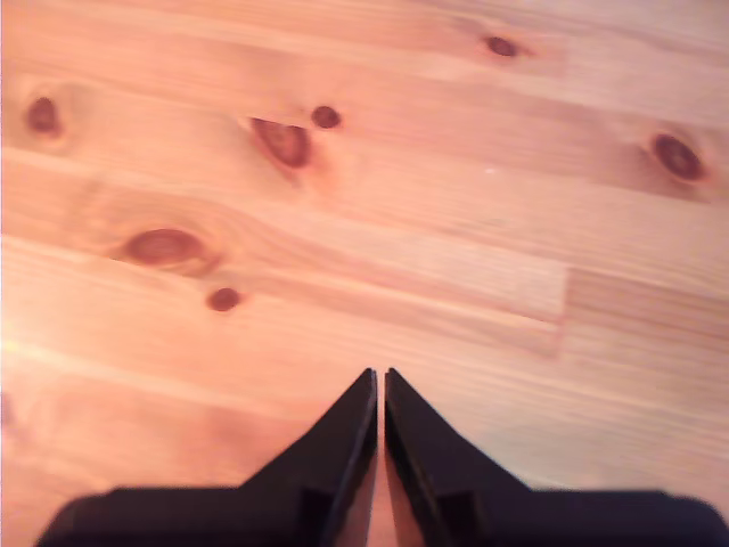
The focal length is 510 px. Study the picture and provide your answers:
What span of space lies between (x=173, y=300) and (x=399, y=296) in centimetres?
10.2

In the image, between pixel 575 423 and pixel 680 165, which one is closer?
pixel 575 423

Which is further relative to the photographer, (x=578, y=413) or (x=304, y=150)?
(x=304, y=150)

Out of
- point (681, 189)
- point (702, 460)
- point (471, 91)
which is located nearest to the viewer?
point (702, 460)

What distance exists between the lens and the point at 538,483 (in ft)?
0.662

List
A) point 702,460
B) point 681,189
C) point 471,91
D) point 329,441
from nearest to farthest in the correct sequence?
point 329,441 < point 702,460 < point 681,189 < point 471,91

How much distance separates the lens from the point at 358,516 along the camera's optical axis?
0.318ft

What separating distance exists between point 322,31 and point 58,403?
9.15 inches

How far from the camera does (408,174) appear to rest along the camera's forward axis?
25.7 centimetres

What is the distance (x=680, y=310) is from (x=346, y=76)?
0.660 feet

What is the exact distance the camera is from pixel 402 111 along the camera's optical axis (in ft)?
0.893

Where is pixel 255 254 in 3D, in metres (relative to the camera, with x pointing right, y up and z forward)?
(-0.055, 0.010, 0.242)

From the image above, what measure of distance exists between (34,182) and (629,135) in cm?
30.1

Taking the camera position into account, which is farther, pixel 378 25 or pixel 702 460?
pixel 378 25

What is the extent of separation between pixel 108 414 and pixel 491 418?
0.159 meters

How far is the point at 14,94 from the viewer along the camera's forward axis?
28.3cm

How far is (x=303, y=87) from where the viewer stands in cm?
28.0

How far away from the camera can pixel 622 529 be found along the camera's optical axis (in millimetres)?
52

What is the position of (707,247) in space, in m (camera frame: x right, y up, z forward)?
(0.154, 0.013, 0.238)

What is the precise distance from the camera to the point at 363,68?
0.284 m

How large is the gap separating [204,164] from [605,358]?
0.689 feet

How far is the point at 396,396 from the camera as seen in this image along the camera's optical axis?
112 mm

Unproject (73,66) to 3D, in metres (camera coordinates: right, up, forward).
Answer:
(-0.167, 0.117, 0.289)
